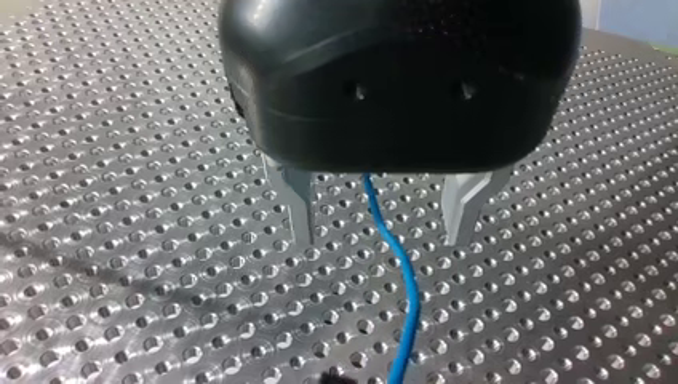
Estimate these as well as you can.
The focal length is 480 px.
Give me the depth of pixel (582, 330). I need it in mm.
It's roughly 284 mm from the lens.
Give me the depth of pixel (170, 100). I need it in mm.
It's roughly 385 mm from the lens.
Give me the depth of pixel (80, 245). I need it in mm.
It's roughly 275 mm from the lens.
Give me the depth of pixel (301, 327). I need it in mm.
It's roughly 259 mm from the lens.
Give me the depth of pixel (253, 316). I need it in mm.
It's roughly 259 mm from the lens.
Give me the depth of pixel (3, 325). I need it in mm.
It's roughly 236 mm from the lens.
